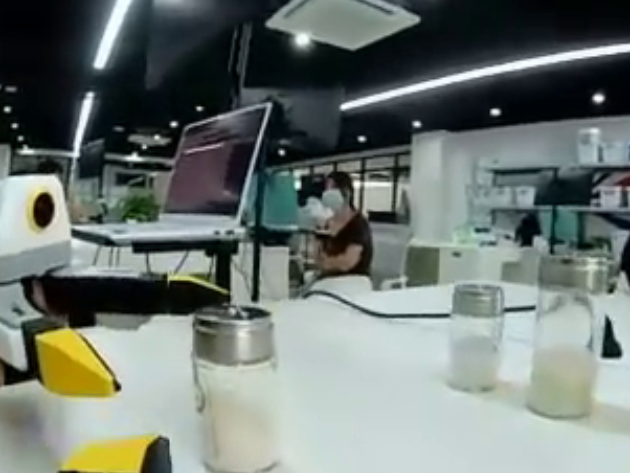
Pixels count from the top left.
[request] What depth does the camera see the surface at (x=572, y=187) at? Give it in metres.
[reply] 3.251 m
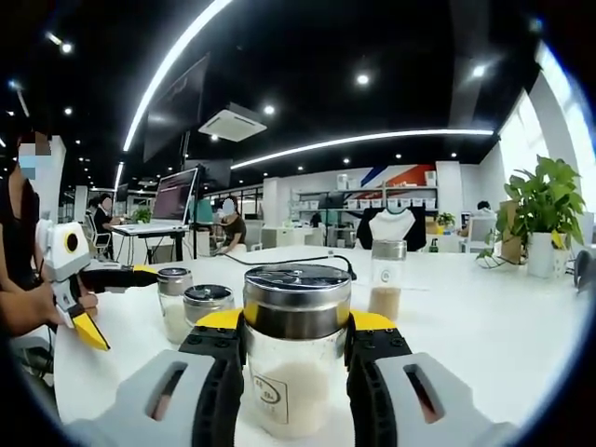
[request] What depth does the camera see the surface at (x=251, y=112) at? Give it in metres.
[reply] 2.821 m
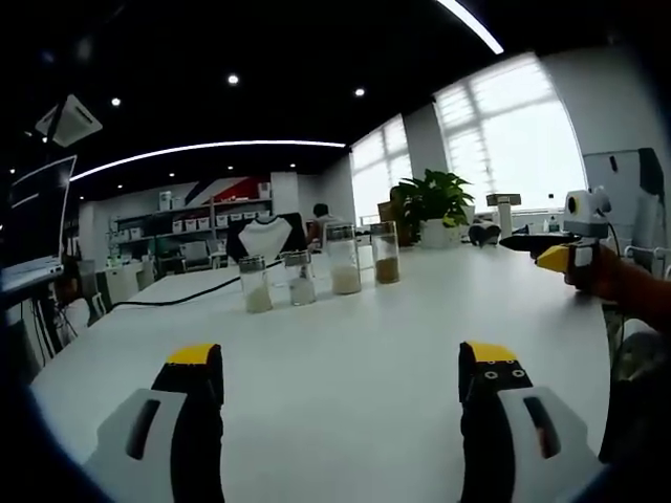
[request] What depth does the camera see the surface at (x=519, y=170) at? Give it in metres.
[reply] 1.610 m
